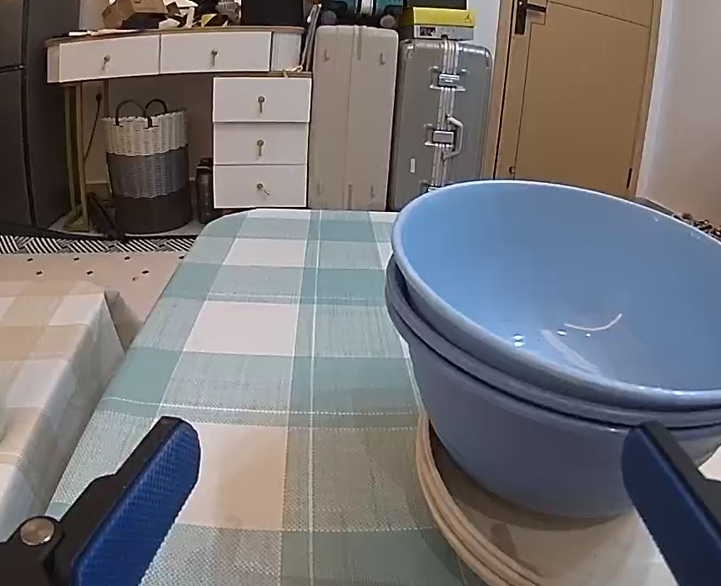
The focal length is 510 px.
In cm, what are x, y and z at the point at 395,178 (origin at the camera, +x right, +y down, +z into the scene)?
(15.9, -52.6, 229.5)

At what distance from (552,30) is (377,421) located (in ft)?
9.887

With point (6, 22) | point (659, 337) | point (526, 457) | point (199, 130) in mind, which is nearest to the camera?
point (526, 457)

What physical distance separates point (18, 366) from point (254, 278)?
1.044ft

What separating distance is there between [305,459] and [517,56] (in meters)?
2.947

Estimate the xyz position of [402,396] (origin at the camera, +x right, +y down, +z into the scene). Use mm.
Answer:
(29, 74, 358)

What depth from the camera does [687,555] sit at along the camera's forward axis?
0.070 meters

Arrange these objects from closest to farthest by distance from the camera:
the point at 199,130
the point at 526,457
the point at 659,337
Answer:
the point at 526,457 < the point at 659,337 < the point at 199,130

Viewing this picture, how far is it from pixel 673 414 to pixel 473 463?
0.091 metres

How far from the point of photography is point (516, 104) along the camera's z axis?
2.789 metres

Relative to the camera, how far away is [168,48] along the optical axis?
189.4cm

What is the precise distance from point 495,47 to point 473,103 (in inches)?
30.03

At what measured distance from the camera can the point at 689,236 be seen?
25.1 cm

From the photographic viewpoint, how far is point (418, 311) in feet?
0.604

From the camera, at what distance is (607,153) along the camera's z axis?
2.961 meters

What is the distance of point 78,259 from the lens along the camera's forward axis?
1.952 m

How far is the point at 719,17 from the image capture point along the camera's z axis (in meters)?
2.139

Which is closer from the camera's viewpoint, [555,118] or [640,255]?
[640,255]

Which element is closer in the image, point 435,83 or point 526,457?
point 526,457

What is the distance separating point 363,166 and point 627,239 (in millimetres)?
2055

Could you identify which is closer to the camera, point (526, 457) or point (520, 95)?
point (526, 457)

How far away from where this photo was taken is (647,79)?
9.020 feet

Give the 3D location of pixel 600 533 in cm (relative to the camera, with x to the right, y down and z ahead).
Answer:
(12.0, 12.6, 22.0)
